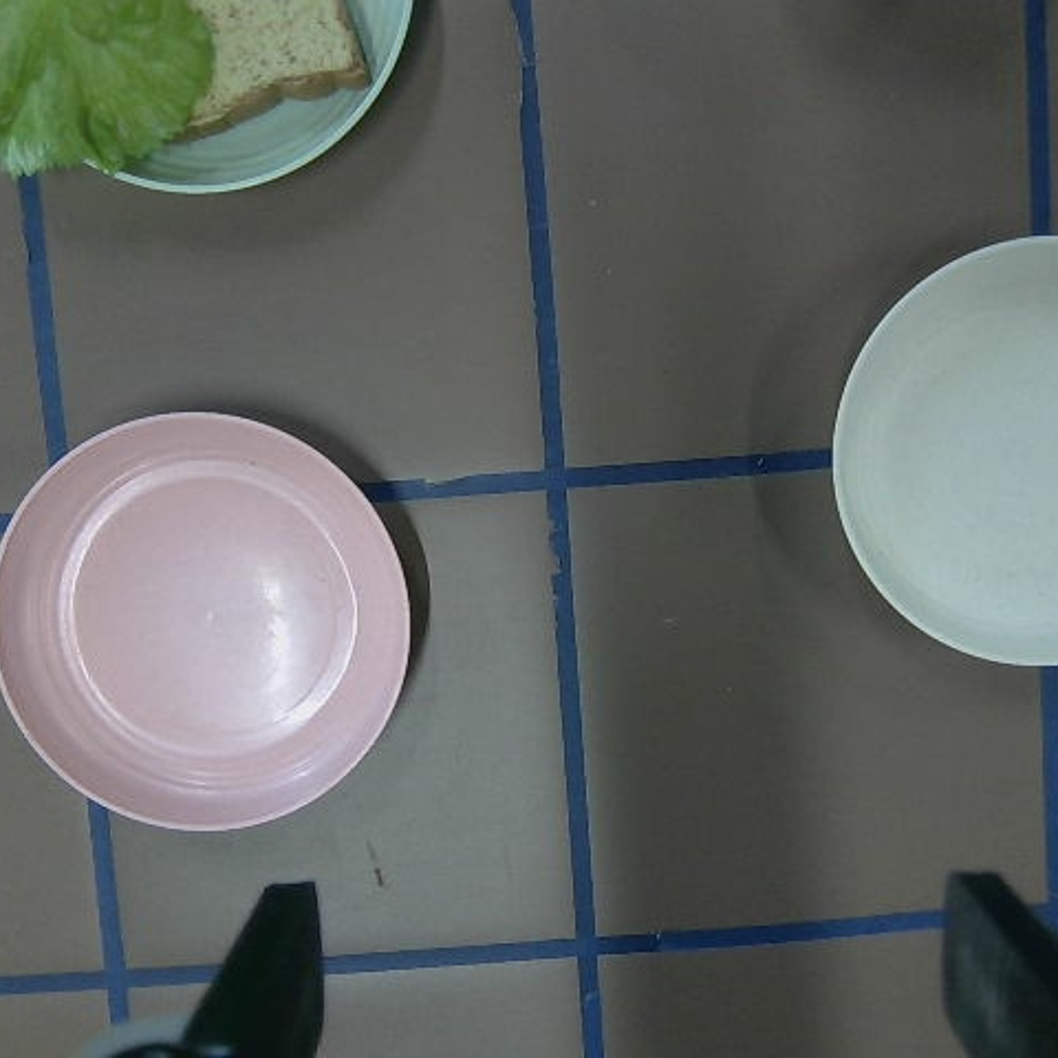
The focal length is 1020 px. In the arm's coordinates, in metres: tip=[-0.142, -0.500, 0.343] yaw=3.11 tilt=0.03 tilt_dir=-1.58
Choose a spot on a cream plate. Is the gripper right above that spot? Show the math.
Cream plate: at (1043, 446)
Going straight down, the gripper lands at: (572, 593)
Offset right in the picture ≈ 0.233 m
Offset up in the picture ≈ 0.071 m
Picture right, in the arm's axes = (cos(yaw), sin(yaw)) = (cos(3.11), sin(3.11)) = (-1.000, 0.032)
Picture up, in the arm's axes = (-sin(yaw), cos(yaw)) = (-0.032, -1.000)
Move = offset right × picture right + offset up × picture up = 0.233 × (-1.000, 0.032) + 0.071 × (-0.032, -1.000) = (-0.235, -0.064) m
Goal = tip + move = (-0.142, -0.500) + (-0.235, -0.064) = (-0.377, -0.564) m
Length of the move = √((-0.235)² + (-0.064)²) = 0.244 m
Lined up (within 0.02 m)? 0.244 ≥ 0.02, so no
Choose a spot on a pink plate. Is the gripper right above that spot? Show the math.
Pink plate: at (199, 620)
Going straight down, the gripper lands at: (572, 593)
Offset right in the picture ≈ -0.189 m
Offset up in the picture ≈ -0.011 m
Picture right, in the arm's axes = (cos(yaw), sin(yaw)) = (cos(3.11), sin(3.11)) = (-1.000, 0.032)
Picture up, in the arm's axes = (-sin(yaw), cos(yaw)) = (-0.032, -1.000)
Move = offset right × picture right + offset up × picture up = -0.189 × (-1.000, 0.032) + (-0.011) × (-0.032, -1.000) = (0.189, 0.005) m
Goal = tip + move = (-0.142, -0.500) + (0.189, 0.005) = (0.047, -0.495) m
Length of the move = √(0.189² + 0.005²) = 0.189 m
Lined up (within 0.02 m)? 0.189 ≥ 0.02, so no
